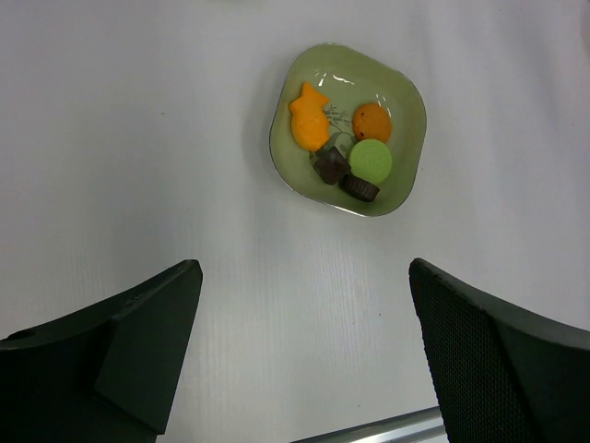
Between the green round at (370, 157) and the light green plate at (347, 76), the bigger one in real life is the light green plate.
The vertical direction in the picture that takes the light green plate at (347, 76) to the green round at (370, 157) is down.
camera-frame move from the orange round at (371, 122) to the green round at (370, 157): 0.3 cm left, 3.5 cm down and 0.6 cm back
